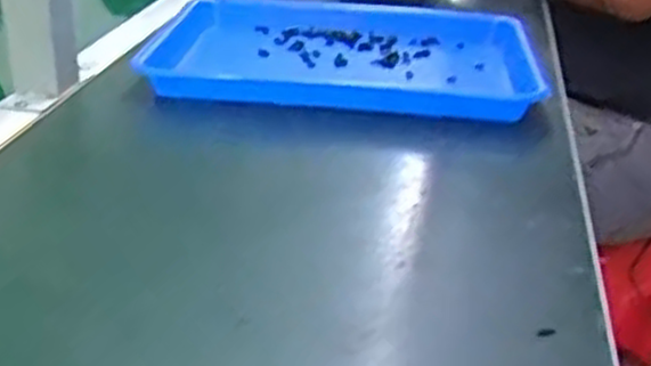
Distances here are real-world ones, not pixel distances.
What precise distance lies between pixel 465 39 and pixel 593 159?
0.340 m

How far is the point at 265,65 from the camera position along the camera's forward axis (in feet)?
2.610

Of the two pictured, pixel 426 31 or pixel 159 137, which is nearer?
pixel 159 137

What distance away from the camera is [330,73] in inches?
30.47

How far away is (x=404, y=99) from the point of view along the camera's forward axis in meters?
0.684

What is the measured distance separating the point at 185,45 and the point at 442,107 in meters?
0.254

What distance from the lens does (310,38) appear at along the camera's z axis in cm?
86.8

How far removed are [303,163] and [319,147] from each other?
0.021m

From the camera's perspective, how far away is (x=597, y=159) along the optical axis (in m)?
1.117

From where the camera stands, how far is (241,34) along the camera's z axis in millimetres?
850

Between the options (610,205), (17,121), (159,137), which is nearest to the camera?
(17,121)

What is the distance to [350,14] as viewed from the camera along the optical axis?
0.899m

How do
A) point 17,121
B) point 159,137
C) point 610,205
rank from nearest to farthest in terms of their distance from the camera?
point 17,121
point 159,137
point 610,205

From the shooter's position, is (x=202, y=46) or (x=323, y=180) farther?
(x=202, y=46)

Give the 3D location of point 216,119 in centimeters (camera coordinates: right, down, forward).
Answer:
(-9.0, -5.2, 72.7)

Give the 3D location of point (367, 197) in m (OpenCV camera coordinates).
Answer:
(0.033, 0.012, 0.708)

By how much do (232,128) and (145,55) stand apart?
0.302ft

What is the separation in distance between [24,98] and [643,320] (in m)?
1.162

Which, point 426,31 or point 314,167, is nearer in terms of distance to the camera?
point 314,167

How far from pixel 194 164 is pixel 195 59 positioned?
10.0cm

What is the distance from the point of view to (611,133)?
1126 millimetres

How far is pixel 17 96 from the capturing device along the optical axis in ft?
2.279

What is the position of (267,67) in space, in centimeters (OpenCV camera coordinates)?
(-5.2, -10.2, 79.0)
